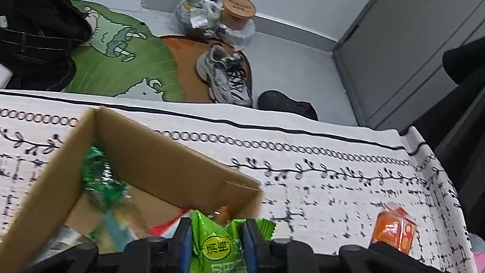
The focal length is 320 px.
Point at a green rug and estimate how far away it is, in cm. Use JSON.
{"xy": [125, 61], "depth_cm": 99.2}
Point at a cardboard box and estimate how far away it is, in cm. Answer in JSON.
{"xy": [168, 176], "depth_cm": 27.6}
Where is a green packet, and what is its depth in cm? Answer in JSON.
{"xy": [216, 246], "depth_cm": 13.6}
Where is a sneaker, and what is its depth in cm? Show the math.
Position in the image: (221, 69)
Opposite edges: (205, 82), (245, 72)
Size in pixels = sqrt((245 - 205)**2 + (82 - 72)**2) = 41 px
Actual size ~ 13.4 cm
Depth = focal length * actual size / size in pixels = 320 * 13.4 / 41 = 104.6 cm
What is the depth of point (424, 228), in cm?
39.2
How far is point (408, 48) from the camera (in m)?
1.008
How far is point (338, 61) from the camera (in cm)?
140.9
